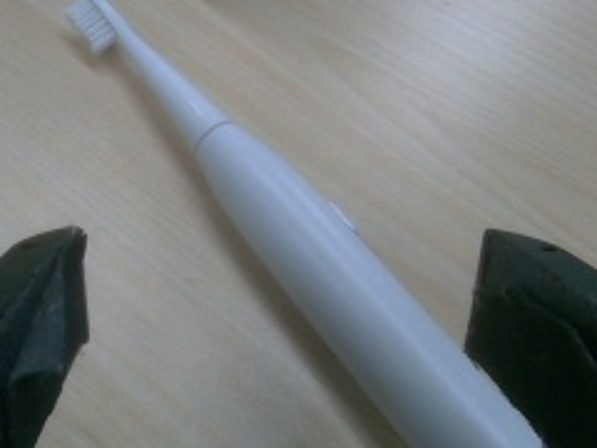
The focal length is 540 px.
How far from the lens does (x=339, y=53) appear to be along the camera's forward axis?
0.217m

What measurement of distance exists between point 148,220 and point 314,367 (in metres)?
0.065

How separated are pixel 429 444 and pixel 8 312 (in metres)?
0.100

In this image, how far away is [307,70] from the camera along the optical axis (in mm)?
208

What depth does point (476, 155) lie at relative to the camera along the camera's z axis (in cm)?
20.5

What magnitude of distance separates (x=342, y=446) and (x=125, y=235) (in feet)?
0.275

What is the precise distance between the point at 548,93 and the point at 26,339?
224 mm

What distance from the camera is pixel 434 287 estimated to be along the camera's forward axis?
0.568ft

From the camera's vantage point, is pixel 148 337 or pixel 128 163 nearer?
pixel 148 337

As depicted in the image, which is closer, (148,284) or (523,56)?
(148,284)

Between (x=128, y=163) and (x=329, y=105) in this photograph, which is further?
(x=329, y=105)

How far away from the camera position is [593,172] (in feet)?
0.704

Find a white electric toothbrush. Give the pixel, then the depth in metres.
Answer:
(299, 247), 0.144 metres

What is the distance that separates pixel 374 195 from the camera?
18.5 cm

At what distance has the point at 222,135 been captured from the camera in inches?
6.30

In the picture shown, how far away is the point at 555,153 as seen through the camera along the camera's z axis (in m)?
0.216

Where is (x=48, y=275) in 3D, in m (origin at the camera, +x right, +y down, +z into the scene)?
(-0.037, 0.008, 0.076)

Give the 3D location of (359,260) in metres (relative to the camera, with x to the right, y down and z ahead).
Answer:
(0.015, 0.009, 0.144)
